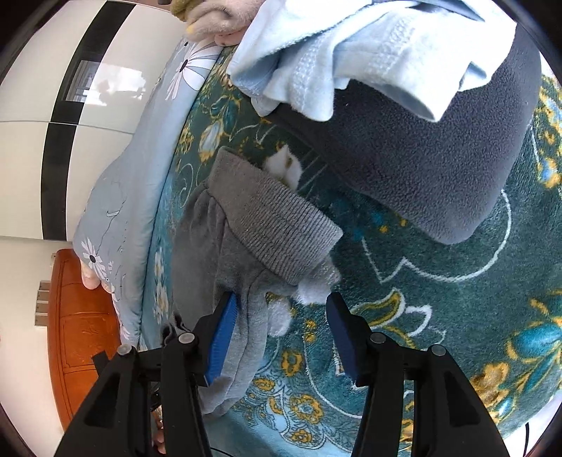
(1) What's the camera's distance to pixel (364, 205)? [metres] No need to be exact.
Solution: Its depth is about 0.12 m.
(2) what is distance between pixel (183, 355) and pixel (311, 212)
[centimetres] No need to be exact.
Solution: Close to 9 cm.
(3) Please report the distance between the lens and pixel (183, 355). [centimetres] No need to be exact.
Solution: 7 cm.
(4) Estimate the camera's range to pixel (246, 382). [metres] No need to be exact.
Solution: It's 0.17 m away.
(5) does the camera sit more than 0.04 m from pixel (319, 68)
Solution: yes
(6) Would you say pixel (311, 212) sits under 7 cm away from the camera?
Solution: no
